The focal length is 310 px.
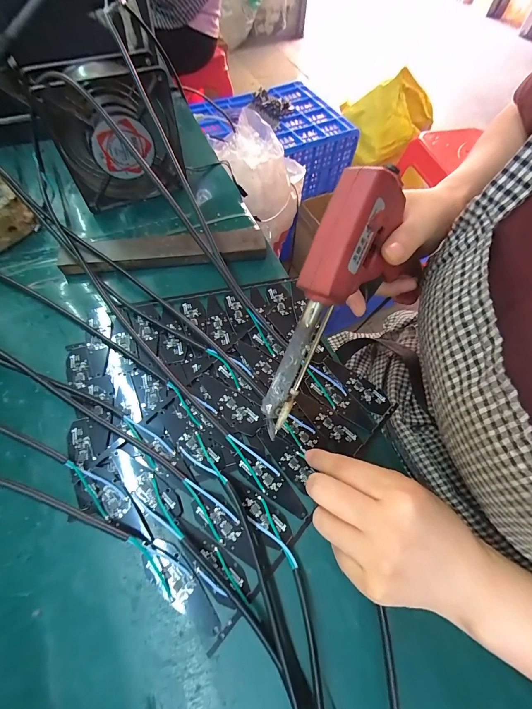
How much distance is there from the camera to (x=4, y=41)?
13.34 inches

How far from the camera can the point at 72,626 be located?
19.2 centimetres

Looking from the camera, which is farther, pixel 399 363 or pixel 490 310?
pixel 399 363

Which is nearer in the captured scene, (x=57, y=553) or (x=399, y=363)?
(x=57, y=553)

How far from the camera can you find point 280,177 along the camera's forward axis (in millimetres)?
665

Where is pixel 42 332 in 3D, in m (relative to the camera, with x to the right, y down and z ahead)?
(-0.205, -0.020, 0.285)

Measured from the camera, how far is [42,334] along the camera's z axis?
0.931 ft

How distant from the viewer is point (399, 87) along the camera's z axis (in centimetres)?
120.7

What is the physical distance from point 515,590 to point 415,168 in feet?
4.099

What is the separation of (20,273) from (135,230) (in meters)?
0.122

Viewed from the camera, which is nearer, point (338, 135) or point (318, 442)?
point (318, 442)

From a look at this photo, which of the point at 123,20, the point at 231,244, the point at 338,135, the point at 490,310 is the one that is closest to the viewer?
the point at 490,310

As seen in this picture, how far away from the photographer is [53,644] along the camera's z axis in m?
0.188

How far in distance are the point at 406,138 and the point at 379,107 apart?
16.3 centimetres

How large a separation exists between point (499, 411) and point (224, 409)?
182mm

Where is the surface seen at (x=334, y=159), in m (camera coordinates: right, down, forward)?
(0.255, -0.731, 1.158)

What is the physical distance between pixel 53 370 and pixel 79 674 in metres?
0.209

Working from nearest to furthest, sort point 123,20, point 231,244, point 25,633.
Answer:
1. point 25,633
2. point 231,244
3. point 123,20

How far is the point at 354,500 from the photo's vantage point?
179mm

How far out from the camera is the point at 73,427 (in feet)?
0.811

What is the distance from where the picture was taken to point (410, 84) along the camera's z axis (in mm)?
1264

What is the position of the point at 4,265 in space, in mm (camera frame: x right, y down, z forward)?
(-267, -91, 316)

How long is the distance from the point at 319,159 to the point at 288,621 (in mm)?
1280
